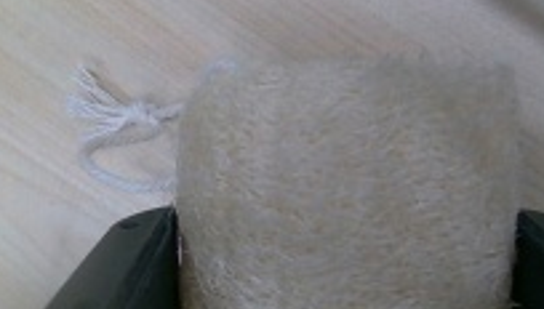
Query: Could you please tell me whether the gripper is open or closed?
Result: Open, with its fingers apart.
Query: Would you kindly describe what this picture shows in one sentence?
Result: A beige, fibrous loofah-like object with a knotted white cord lies on a light wood-grained surface, with dark gripper fingers on either side of it.
Query: in the picture how much farther away point 142,11 is than point 262,241
A rough figure will do.
Result: 3 in farther.
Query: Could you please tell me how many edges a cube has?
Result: Twelve edges.
